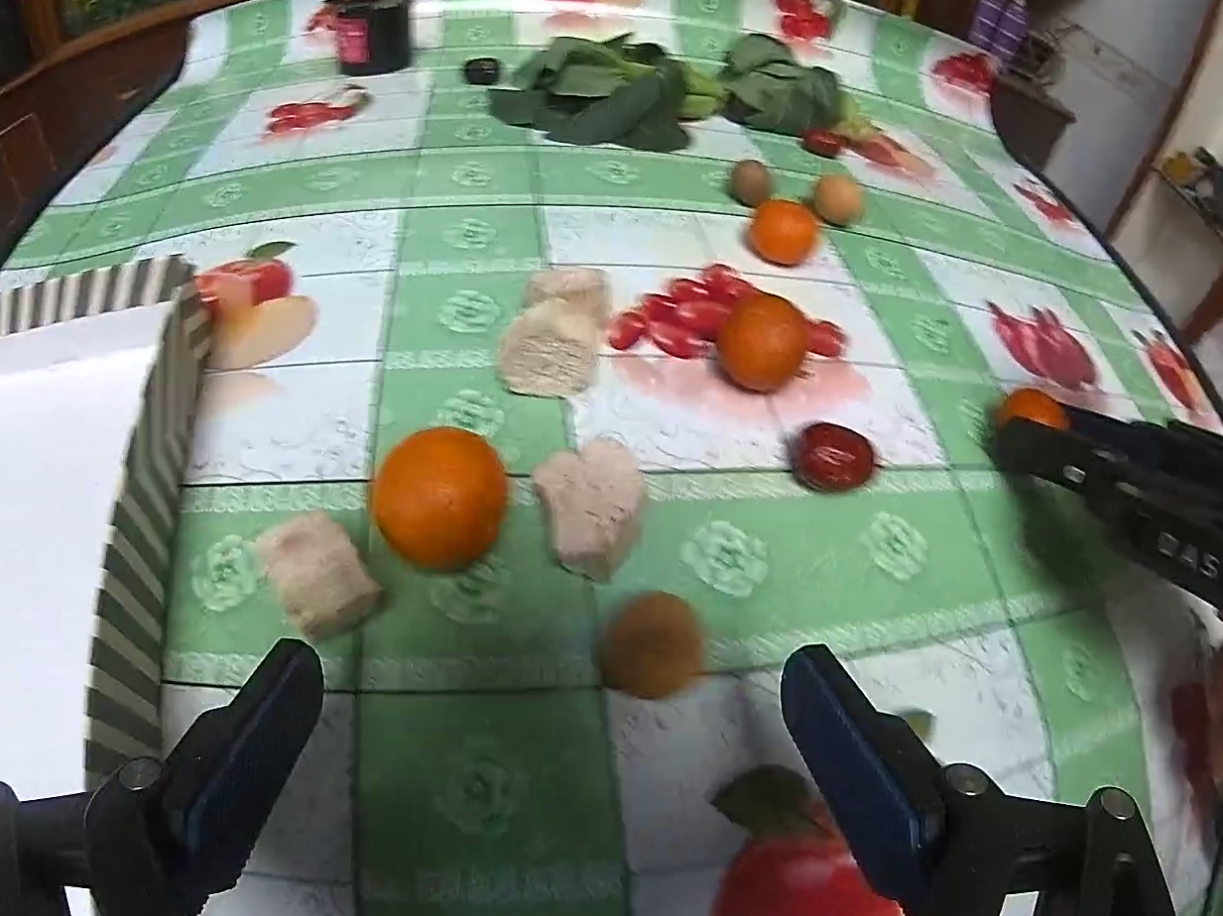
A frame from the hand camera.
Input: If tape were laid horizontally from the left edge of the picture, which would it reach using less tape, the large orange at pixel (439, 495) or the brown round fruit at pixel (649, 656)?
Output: The large orange.
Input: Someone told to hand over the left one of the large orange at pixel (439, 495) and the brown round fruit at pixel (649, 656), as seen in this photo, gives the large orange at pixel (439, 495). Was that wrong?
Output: No.
